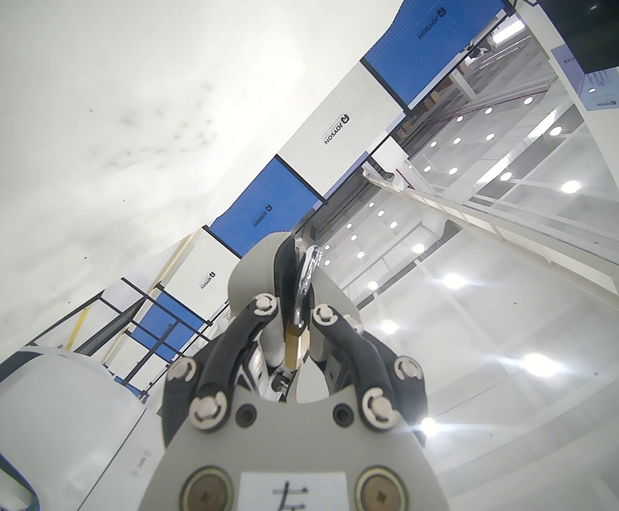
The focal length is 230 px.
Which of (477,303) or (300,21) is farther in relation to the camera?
(477,303)

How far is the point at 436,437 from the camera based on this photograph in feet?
21.332

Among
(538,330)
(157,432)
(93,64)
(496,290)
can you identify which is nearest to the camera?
(93,64)

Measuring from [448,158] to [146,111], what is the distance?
14086 millimetres

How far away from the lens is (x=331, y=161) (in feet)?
9.417

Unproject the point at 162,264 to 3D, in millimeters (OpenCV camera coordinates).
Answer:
(-2201, 127, 3644)

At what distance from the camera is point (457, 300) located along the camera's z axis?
8.374 m

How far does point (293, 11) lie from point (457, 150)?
1411.3 centimetres

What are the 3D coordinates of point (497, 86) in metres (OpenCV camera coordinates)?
(9.416, -8.086, 10.127)

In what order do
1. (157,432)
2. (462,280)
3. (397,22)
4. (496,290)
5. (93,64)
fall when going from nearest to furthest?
(93,64) < (157,432) < (397,22) < (496,290) < (462,280)

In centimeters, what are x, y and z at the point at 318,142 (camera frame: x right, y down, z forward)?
(22.5, -139.1, 280.7)

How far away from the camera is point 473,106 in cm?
1115.3

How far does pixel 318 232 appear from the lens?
46.729 ft

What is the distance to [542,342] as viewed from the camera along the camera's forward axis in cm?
562.6

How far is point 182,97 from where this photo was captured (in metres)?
0.136

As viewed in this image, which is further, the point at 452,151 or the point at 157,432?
the point at 452,151

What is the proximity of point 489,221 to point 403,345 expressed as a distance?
17.389 ft

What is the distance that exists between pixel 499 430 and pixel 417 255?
6764 mm

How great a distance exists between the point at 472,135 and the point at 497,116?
3.882 feet

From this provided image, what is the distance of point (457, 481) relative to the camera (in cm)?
543.2

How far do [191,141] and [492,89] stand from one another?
52.559 feet

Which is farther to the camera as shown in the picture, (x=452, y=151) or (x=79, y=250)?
(x=452, y=151)

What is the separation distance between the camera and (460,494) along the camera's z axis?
5183 mm
